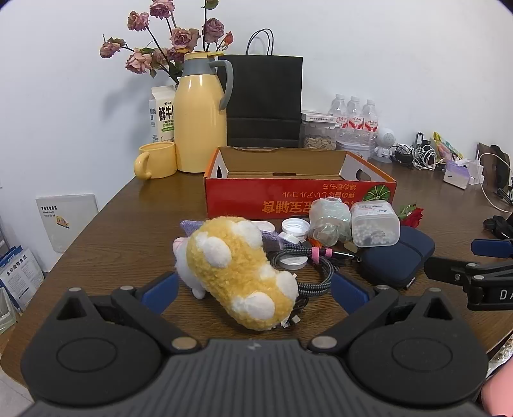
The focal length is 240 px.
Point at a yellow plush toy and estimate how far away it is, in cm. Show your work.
Location: (239, 273)
Opposite edges: (204, 222), (278, 324)
Size in the image = √((278 − 204)² + (324 − 222)²) = 126 px
Physical size ≈ 9.6 cm
Depth = focal length × physical size / size in the image = 240 × 9.6 / 126 = 18.3 cm
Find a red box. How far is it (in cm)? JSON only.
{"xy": [300, 196], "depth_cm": 36.2}
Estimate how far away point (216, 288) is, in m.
0.170
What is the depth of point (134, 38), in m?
0.596
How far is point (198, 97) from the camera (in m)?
0.504
